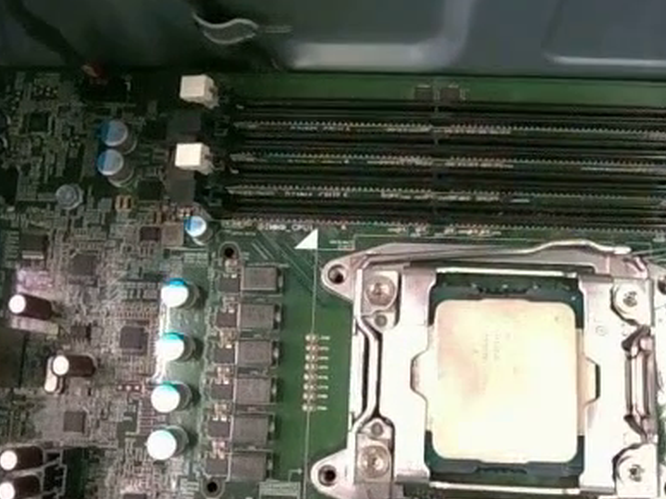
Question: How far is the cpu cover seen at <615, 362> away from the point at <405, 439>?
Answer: That's roughly 0.060 metres.

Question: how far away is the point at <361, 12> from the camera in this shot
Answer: Approximately 0.183 metres.

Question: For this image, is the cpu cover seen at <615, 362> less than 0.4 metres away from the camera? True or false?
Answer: True.

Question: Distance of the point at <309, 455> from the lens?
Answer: The depth is 0.188 metres.

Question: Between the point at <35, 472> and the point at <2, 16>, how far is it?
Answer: Looks like 0.122 metres.

